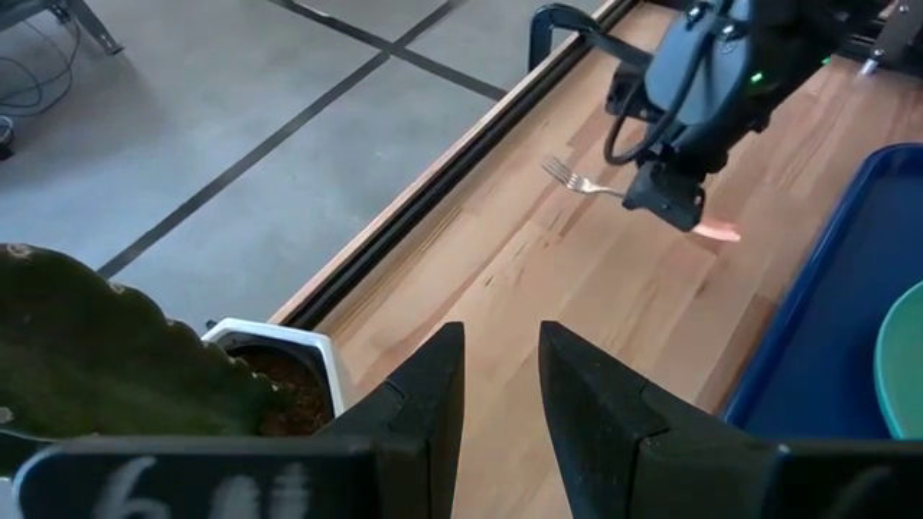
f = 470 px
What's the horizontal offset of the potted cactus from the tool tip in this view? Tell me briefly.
Estimate: 13.8 centimeters to the left.
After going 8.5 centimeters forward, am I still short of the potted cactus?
No
